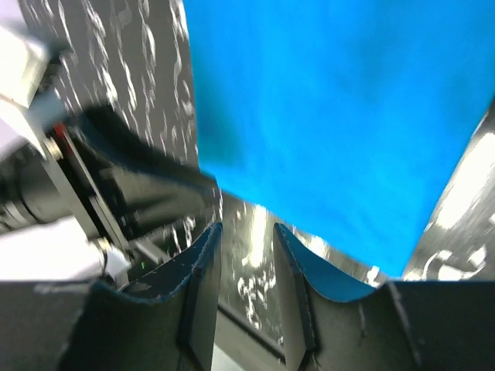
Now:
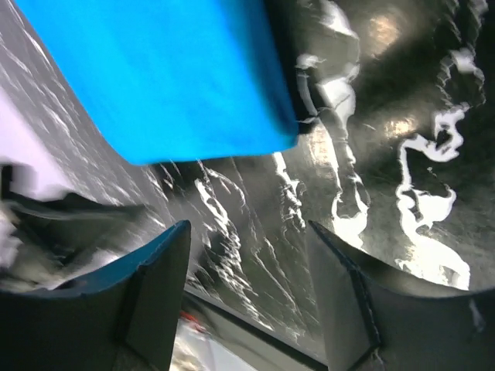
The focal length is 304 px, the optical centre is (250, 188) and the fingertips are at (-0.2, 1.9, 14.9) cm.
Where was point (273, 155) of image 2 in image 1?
[370, 268]
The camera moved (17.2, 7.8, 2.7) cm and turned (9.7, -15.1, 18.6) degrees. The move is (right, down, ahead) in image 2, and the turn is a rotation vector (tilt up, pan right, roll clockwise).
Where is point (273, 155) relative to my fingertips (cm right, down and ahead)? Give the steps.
Same point in image 1: (370, 268)
Lens distortion: small
Without the rotation = (370, 268) rotated by (-9.7, 15.1, -18.6) degrees = (521, 276)
Disparity in x = 521 - 273 = 248 px
Pixels from centre = 521 - 250 = 271 px
Depth = (focal length · move right - pixels from centre · move ahead) / disparity = (304 · 17.2 - 271 · 2.7) / 248 = (5228.8 - 731.7) / 248 = 4497.1 / 248 = 18.1 cm
Right of the camera = (x - centre x) · depth / focal length = (273 - 250) · 18.1 / 304 = 1.4 cm
Down from the camera = (y - centre y) · depth / focal length = (155 - 188) · 18.1 / 304 = -2.0 cm
Offset = (right, down, depth) - fingertips = (1.4, -2.0, 18.1) - (-0.2, 1.9, 14.9) = (1.6, -3.9, 3.2) cm
Between the fingers? no
